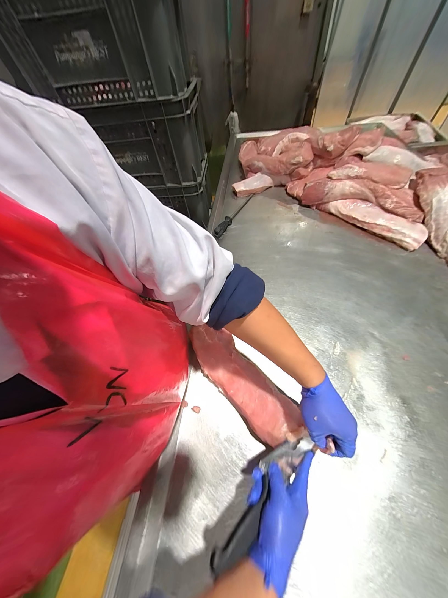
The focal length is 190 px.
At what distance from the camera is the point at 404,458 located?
39.1 cm

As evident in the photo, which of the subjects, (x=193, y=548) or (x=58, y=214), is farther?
(x=193, y=548)

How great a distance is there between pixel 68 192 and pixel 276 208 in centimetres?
95.4

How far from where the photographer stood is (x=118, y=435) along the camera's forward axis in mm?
237

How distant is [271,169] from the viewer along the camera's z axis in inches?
39.72

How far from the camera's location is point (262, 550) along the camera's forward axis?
0.819 ft

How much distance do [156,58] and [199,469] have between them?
102.1 cm

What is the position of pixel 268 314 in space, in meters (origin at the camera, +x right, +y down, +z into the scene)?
(0.070, 0.025, 0.299)

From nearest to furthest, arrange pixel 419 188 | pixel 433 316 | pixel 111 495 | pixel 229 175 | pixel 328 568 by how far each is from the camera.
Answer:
pixel 111 495 < pixel 328 568 < pixel 433 316 < pixel 419 188 < pixel 229 175

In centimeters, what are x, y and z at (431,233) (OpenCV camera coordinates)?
(78.3, -24.6, 71.7)

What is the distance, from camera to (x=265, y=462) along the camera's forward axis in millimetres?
331

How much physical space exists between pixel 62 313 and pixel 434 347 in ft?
2.633

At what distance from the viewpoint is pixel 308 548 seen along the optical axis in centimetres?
33.9

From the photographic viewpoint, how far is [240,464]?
0.408 meters

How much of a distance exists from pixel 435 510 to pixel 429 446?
10.3 centimetres

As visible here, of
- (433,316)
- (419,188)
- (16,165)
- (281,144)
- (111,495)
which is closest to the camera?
(16,165)

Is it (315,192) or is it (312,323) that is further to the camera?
(315,192)

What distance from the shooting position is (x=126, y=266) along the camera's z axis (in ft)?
0.751

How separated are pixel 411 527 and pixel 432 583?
59 mm

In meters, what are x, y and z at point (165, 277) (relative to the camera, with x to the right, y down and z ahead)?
(-0.077, -0.028, 0.251)

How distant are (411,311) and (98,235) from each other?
81.1cm

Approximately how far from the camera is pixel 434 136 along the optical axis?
1671mm

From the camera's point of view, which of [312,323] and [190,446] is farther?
[312,323]
